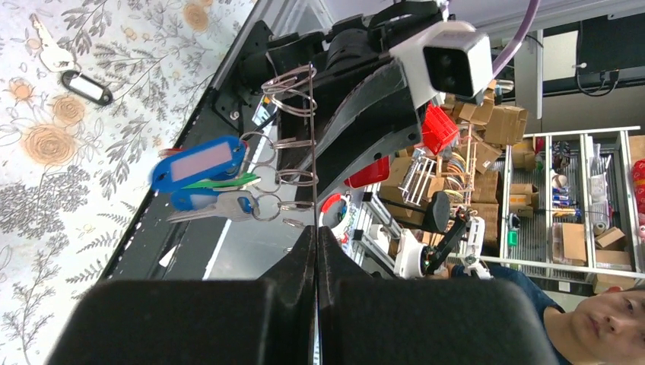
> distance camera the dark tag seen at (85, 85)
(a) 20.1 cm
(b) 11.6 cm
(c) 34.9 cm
(c)
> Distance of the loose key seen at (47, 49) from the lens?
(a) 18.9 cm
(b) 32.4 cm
(b)
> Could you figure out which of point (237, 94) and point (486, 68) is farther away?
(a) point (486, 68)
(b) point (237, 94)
(b)
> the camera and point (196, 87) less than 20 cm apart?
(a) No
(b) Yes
(a)
